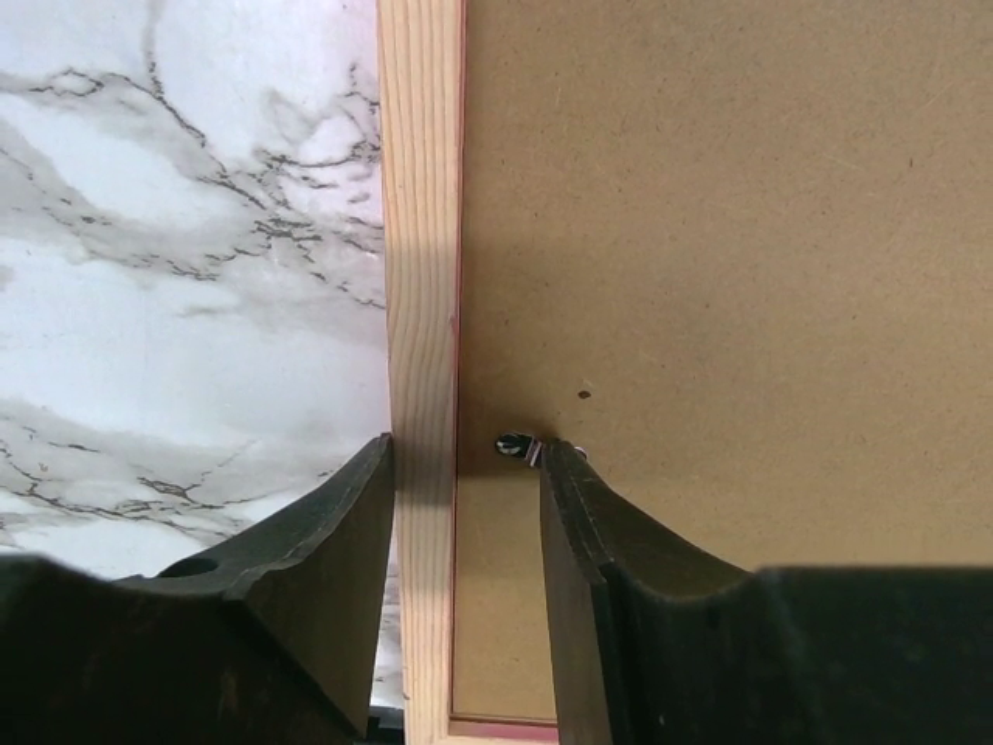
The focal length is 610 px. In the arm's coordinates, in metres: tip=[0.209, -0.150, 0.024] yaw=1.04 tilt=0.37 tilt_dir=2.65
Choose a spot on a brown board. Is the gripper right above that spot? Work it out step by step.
Brown board: at (730, 202)
Where the gripper would land: (476, 431)
Offset right in the picture ~ 0.056 m
Offset up in the picture ~ 0.058 m
Picture right, in the arm's axes = (cos(yaw), sin(yaw)) = (cos(1.04), sin(1.04)) = (0.506, 0.862)
Picture up, in the arm's axes = (-sin(yaw), cos(yaw)) = (-0.862, 0.506)
Move = offset right * picture right + offset up * picture up = 0.056 * (0.506, 0.862) + 0.058 * (-0.862, 0.506) = (-0.022, 0.078) m
New position = tip + move = (0.209, -0.150) + (-0.022, 0.078) = (0.187, -0.072) m
Distance to move = sqrt((-0.022)**2 + 0.078**2) = 0.081 m
Lined up (within 0.02 m)? 0.081 >= 0.02, so no
